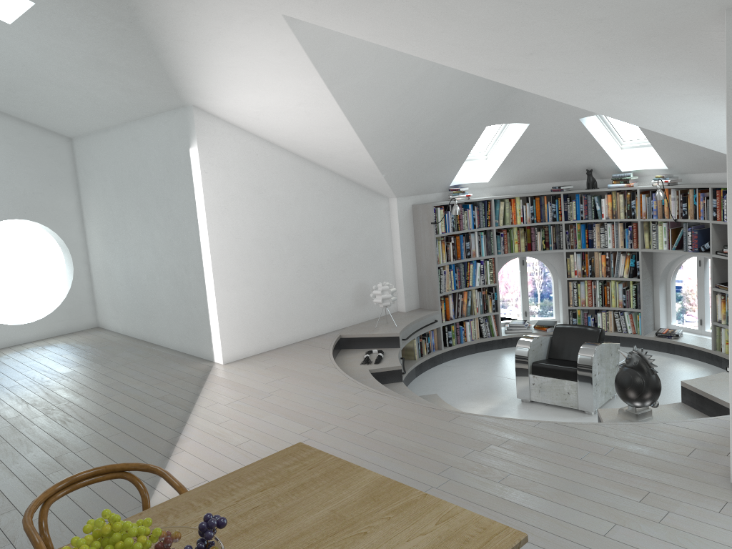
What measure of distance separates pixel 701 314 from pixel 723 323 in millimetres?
811

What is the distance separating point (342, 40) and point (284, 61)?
0.47 meters

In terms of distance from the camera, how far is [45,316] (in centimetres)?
844

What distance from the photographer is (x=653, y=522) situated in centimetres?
310

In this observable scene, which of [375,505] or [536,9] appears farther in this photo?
[536,9]

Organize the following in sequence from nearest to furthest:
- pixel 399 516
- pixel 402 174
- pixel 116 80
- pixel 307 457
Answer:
pixel 399 516
pixel 307 457
pixel 116 80
pixel 402 174

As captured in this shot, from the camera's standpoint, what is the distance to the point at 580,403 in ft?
20.3

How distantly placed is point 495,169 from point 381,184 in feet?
5.72

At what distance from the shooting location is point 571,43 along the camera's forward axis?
3.69 metres

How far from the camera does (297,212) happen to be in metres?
7.07

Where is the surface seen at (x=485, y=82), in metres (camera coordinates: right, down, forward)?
(1.18, -1.71, 6.27)

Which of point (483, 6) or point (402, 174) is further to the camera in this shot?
point (402, 174)

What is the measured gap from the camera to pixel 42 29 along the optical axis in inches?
202

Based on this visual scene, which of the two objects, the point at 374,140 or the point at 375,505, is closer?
the point at 375,505

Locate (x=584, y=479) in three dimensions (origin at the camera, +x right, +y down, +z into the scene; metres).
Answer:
(1.23, 1.26, 3.57)

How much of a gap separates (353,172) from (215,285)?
2.06m

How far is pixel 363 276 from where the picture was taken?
25.6ft

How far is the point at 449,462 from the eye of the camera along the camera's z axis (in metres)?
3.92

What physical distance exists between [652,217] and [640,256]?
1.67ft

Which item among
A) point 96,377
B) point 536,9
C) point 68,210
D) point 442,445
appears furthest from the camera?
point 68,210

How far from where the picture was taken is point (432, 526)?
180cm

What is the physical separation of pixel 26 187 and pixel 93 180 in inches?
33.9

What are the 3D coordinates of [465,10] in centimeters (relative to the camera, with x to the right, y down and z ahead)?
(56, -139, 358)
